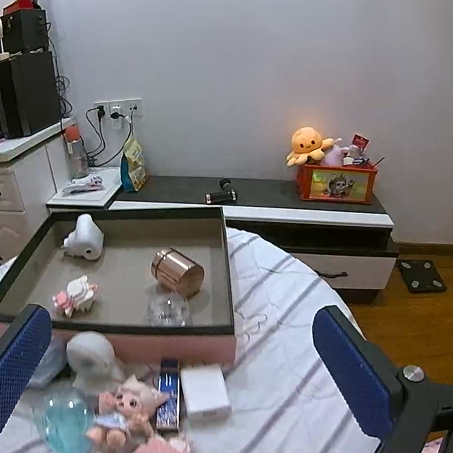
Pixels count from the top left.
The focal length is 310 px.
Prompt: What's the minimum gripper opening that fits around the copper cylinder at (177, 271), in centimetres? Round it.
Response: Around 5 cm, I'd say.

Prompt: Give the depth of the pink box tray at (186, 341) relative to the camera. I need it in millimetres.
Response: 277 mm from the camera.

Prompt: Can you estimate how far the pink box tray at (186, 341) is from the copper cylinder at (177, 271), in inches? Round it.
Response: Best guess: 4 in.

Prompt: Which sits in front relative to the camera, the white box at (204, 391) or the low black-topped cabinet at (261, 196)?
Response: The white box is the nearer one.

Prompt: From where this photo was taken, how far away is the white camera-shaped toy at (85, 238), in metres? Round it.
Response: 0.44 m from the camera.

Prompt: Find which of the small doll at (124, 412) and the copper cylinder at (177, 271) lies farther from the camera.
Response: The copper cylinder is the more distant one.

